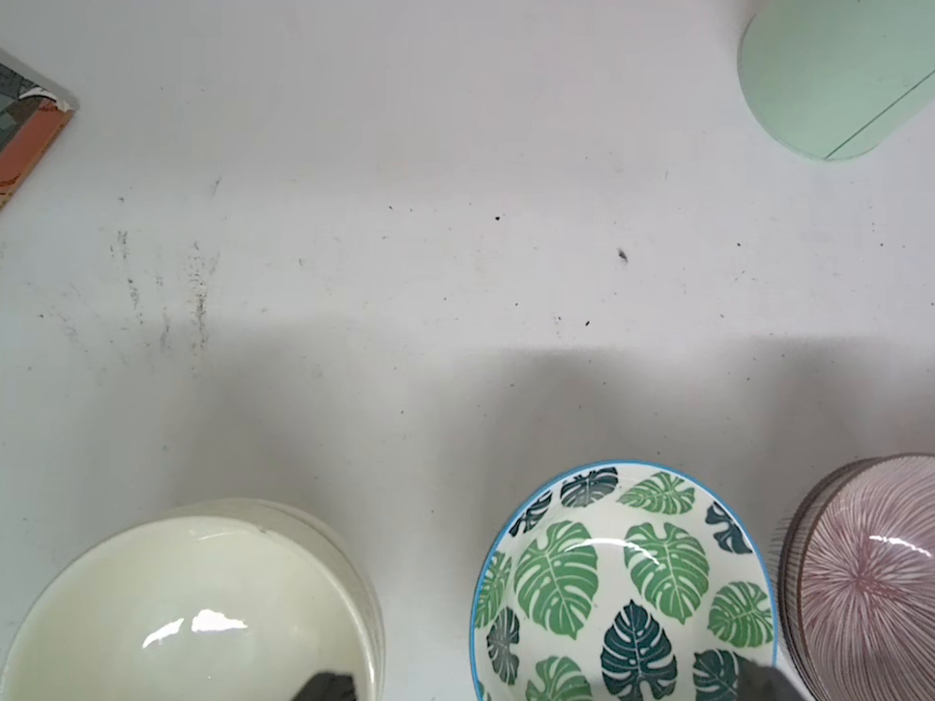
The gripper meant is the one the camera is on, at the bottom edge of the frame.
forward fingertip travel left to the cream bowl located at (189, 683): 10 cm
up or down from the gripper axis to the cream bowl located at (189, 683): down
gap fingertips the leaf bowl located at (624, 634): 21 cm
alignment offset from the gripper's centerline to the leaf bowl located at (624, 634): right by 3 cm / down by 16 cm
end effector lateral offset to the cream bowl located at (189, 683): left by 14 cm
